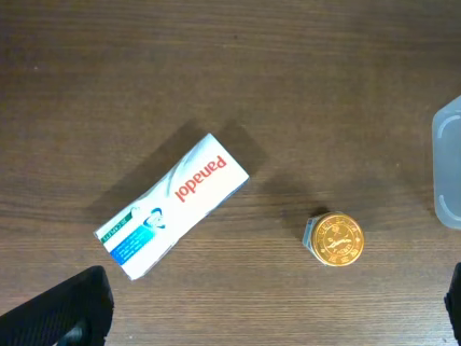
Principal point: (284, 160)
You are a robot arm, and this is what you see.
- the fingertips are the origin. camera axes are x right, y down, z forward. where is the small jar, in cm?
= [4.0, 2.5, 16.6]
